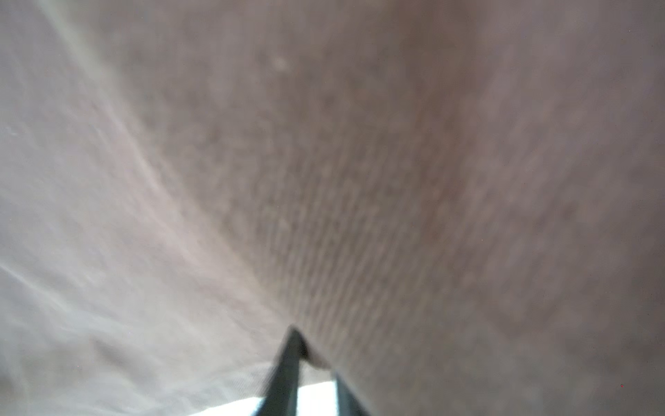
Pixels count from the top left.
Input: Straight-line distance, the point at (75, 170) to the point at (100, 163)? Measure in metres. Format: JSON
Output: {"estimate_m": 0.012}
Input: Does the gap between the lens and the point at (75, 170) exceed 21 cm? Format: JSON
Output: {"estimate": false}
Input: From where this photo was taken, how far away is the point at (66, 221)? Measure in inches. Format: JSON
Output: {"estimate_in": 3.8}
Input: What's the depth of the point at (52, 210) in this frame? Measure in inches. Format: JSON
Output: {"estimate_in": 3.8}
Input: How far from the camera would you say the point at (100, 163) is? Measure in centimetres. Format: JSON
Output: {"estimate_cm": 8.3}
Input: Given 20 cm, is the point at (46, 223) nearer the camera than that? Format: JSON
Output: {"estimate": true}
